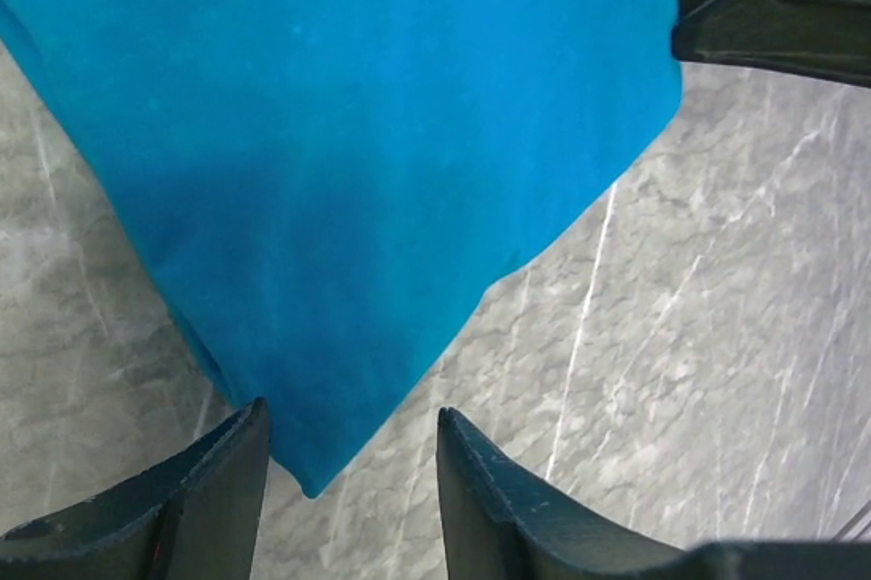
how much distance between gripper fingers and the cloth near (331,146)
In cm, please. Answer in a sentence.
The fingertips are 7.3 cm from the cloth.
